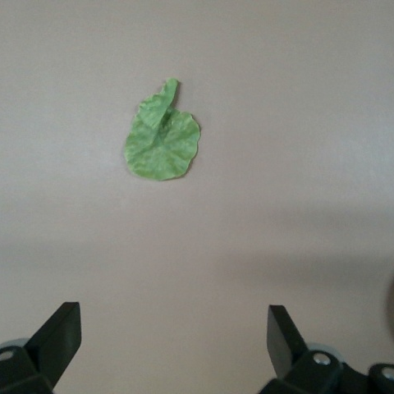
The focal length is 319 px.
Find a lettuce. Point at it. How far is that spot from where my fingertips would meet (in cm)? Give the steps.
Where the fingertips would meet: pixel (174, 320), depth ≈ 16.4 cm
Lettuce: pixel (162, 139), depth ≈ 46.3 cm
Ahead = object depth − fingertip depth = 46.3 − 16.4 = 29.9 cm
Right of the fingertips ≈ -3.6 cm
Down from the fingertips ≈ -15.0 cm
Straight-line distance = √(ahead² + right² + down²) = √(29.9² + (-3.6)² + (-15.0)²) = 33.6 cm
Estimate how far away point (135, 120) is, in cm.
46.5
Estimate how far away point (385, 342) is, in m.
0.47
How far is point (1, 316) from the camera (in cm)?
50.7
